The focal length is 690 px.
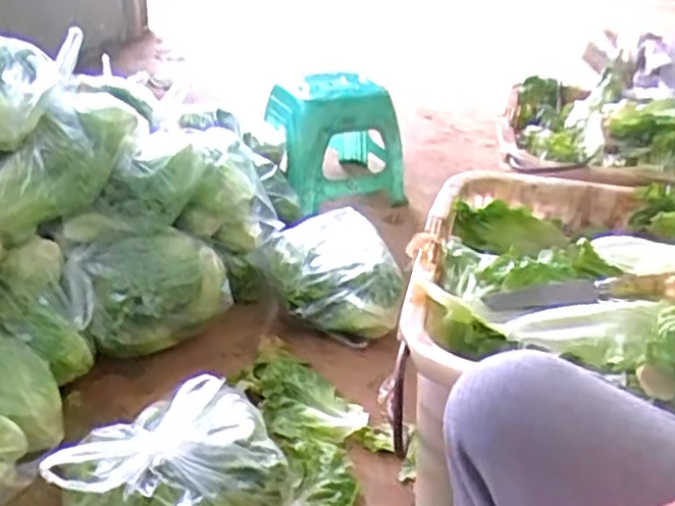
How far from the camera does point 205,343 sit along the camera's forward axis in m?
1.140

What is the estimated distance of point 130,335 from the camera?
1.071m

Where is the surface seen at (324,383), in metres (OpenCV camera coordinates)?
(-0.020, 0.203, 1.082)

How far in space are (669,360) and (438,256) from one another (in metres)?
0.281

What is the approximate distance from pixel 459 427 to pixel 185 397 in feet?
1.472

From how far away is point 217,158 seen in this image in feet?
4.003

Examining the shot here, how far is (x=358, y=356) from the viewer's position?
3.838 ft

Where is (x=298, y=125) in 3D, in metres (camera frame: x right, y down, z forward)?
(-0.085, -0.275, 1.503)

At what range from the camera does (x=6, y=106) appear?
106.4 cm

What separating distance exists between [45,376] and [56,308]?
0.122 m

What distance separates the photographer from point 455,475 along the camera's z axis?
1.624 ft

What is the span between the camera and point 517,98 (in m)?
1.388

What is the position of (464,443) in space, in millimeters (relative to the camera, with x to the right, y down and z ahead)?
(88, 131, 478)

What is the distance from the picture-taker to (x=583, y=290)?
2.215 feet

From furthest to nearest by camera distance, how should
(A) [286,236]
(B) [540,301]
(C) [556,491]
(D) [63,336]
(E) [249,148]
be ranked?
(E) [249,148]
(A) [286,236]
(D) [63,336]
(B) [540,301]
(C) [556,491]

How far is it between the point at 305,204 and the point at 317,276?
0.480 m

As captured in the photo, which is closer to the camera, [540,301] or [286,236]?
[540,301]

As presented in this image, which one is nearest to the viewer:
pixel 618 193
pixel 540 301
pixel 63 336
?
pixel 540 301

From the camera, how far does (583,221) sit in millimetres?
952

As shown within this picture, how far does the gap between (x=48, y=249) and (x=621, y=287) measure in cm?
81.5

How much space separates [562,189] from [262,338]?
531mm

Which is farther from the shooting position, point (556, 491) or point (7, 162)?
point (7, 162)

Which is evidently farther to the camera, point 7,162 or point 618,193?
point 7,162
